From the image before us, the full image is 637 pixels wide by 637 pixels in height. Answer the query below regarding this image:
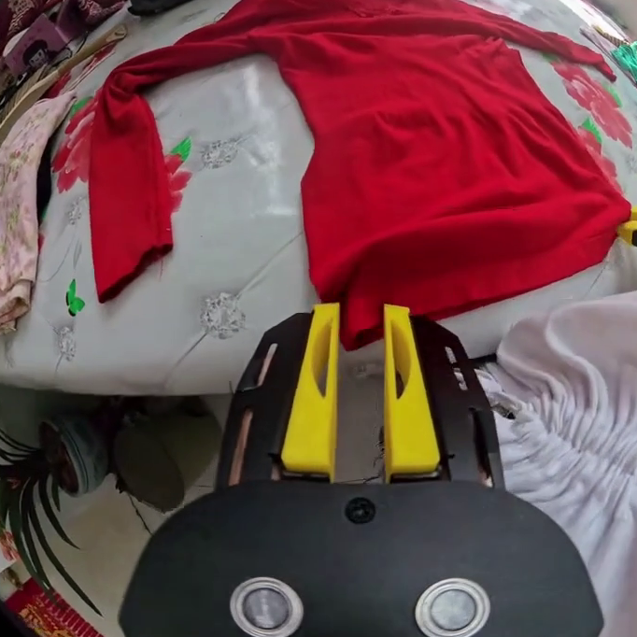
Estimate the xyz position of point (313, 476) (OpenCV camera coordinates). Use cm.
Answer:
(-0.3, 4.2, 6.4)

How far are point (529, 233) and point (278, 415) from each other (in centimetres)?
22.9

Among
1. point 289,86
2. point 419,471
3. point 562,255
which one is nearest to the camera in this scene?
point 419,471

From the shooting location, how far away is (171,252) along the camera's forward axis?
0.642 feet

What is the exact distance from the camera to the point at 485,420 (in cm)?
6.5

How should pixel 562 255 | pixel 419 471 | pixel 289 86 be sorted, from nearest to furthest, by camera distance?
pixel 419 471, pixel 562 255, pixel 289 86

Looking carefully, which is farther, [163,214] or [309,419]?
[163,214]

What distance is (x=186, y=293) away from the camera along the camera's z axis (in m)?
0.19

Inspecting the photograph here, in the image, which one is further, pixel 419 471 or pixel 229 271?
pixel 229 271

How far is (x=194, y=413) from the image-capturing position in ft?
3.08

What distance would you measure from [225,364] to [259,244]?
0.09 m

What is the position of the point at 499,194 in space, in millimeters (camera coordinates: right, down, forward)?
(150, -106, 172)

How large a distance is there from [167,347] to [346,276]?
152mm

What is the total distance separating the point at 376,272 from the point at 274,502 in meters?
0.16

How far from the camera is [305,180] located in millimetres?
193

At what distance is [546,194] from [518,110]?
0.374 feet

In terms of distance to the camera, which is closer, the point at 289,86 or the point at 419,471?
the point at 419,471

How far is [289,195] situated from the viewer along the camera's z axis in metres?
0.19

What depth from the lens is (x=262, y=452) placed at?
0.07 metres

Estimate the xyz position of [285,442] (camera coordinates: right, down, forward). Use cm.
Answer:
(-1.0, 3.4, 6.9)

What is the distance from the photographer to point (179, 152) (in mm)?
206

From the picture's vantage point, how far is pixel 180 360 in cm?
19.6

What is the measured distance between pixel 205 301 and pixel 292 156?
5.36 inches
